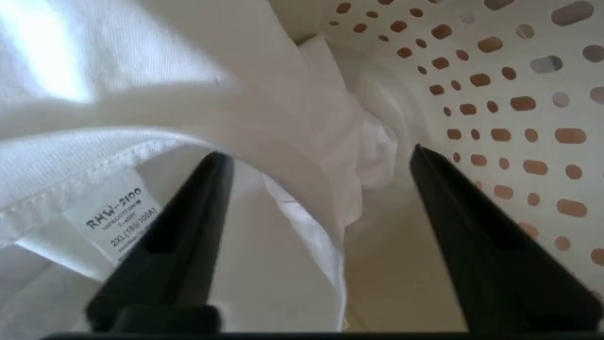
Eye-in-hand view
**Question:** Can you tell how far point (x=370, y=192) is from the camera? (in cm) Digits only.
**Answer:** 42.0

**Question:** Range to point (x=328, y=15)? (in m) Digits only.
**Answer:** 0.331

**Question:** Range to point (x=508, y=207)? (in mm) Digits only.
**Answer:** 318

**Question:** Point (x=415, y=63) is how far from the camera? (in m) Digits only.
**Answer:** 0.359

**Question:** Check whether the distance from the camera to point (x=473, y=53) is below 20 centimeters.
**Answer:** No.

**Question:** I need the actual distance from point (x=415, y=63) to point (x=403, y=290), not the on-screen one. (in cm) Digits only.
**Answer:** 26.2

